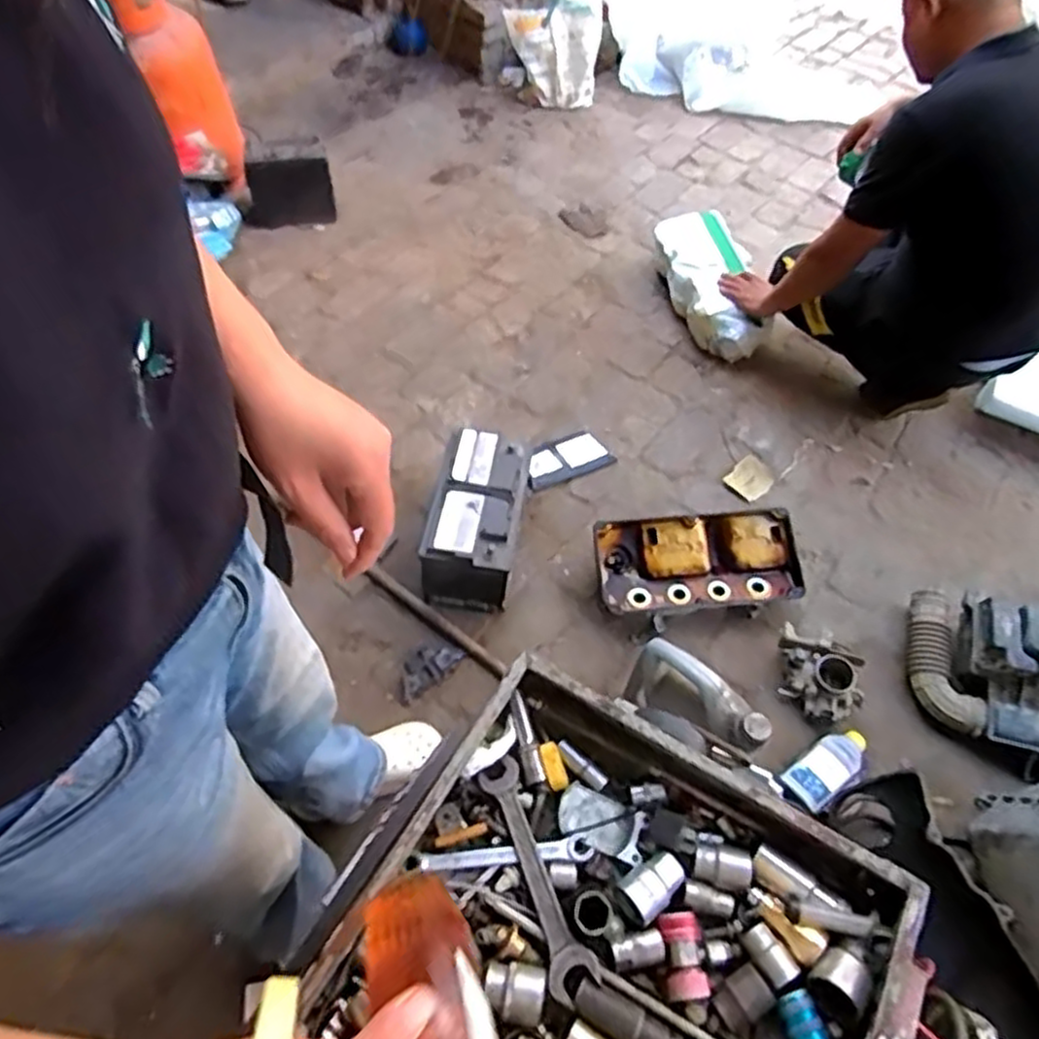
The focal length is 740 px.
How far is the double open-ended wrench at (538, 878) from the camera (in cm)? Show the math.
Opposite edges: (498, 779), (572, 1009)
Physical size across the line of sight ≈ 18.6 cm
Size in pixels = sqrt((572 - 498)^2 + (1009 - 779)^2) = 242 px
Distance = focal length * physical size / size in pixels = 740 * 18.6 / 242 = 56.9 cm
